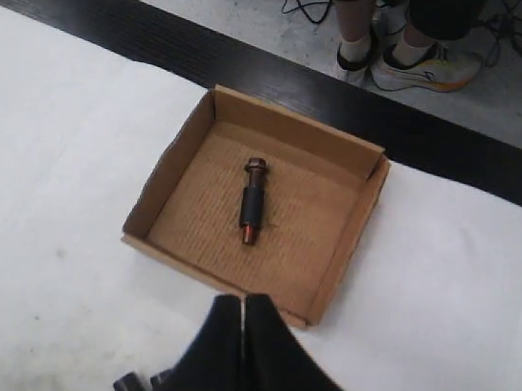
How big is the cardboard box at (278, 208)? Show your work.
Actual size: about 17.3 cm
Edge pixels: (163, 152), (356, 246)
Apparent size = sqrt((356 - 163)^2 + (246 - 152)^2) = 215 px
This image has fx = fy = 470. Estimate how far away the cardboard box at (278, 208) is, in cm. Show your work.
Distance from the camera = focal length * actual size / apparent size = 470 * 17.3 / 215 = 37.8 cm
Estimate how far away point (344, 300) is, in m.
0.383
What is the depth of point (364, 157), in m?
0.395
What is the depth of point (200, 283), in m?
0.393
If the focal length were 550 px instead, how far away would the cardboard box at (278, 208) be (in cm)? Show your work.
Distance from the camera = focal length * actual size / apparent size = 550 * 17.3 / 215 = 44.3 cm
